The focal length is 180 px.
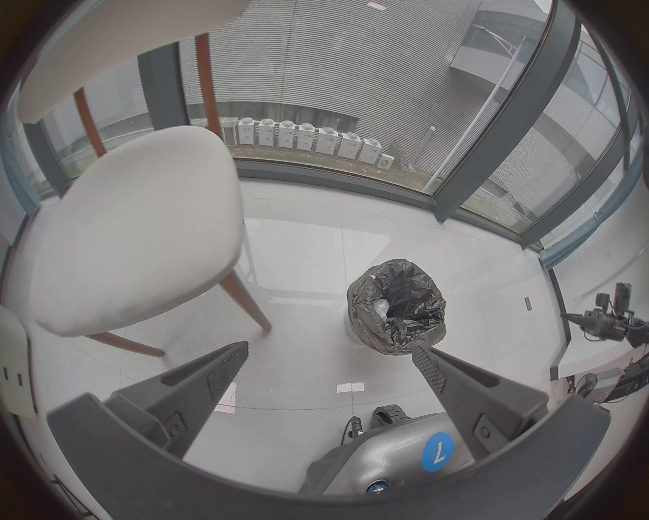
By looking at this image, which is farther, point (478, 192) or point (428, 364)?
point (478, 192)

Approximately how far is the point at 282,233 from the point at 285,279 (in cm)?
18.6

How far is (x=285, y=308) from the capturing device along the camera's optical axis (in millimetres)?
550

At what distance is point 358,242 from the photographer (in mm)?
735

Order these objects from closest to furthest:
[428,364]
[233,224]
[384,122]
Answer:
[428,364], [233,224], [384,122]

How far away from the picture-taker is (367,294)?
376 millimetres

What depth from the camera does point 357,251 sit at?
71.3 cm

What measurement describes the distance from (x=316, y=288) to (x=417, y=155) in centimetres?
84.8

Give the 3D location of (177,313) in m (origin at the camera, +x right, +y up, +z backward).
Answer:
(-0.470, -0.173, -0.451)

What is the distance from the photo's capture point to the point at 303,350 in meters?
0.504

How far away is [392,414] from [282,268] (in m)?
0.569

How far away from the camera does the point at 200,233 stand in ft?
0.439

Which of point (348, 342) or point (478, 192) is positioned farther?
point (478, 192)

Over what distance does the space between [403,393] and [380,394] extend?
0.304ft

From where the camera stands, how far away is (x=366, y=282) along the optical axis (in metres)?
0.396

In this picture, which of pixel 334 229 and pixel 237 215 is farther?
pixel 334 229

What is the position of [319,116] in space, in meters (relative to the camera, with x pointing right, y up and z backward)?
(-0.019, 0.651, -0.666)

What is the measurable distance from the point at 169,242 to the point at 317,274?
0.524 meters

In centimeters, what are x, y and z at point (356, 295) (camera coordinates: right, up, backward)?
(7.7, -8.6, -41.5)

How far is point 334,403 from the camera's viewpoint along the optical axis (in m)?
0.448

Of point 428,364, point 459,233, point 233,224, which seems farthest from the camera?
point 459,233

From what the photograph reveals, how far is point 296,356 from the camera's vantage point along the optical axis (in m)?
0.492

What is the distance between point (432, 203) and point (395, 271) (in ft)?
2.631
